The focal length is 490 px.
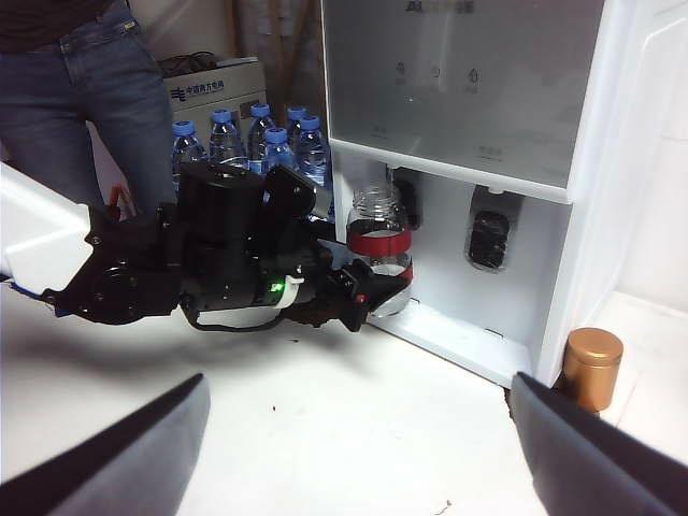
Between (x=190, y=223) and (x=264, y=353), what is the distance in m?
0.228

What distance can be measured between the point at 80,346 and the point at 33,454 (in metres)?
0.148

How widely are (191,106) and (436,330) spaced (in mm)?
1737

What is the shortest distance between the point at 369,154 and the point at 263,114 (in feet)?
1.542

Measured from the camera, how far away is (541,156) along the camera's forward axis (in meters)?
0.352

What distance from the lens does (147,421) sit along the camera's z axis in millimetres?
84

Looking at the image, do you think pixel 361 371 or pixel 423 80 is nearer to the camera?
pixel 423 80

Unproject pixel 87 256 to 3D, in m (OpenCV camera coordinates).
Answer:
(-0.177, 0.000, 0.332)

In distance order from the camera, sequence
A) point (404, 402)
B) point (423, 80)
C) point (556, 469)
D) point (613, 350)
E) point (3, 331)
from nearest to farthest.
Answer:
point (556, 469), point (423, 80), point (613, 350), point (404, 402), point (3, 331)

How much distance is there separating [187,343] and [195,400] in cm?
49.5

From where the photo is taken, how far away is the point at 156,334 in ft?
1.898

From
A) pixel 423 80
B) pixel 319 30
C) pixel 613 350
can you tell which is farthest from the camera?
pixel 319 30

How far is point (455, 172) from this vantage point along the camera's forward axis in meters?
0.402

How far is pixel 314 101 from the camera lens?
2473mm

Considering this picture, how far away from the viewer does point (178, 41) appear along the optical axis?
97.15 inches

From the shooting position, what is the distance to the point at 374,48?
1.313 feet

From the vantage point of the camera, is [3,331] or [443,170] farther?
[3,331]

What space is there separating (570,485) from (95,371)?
0.548 metres

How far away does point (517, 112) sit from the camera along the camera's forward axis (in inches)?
13.76

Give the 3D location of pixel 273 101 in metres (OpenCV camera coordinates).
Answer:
(-0.411, -0.834, 2.631)

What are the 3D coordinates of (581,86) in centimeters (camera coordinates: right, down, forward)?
(14.9, -11.0, 31.7)

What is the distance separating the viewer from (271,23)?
7.899ft

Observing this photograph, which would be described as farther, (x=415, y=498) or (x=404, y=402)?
(x=404, y=402)
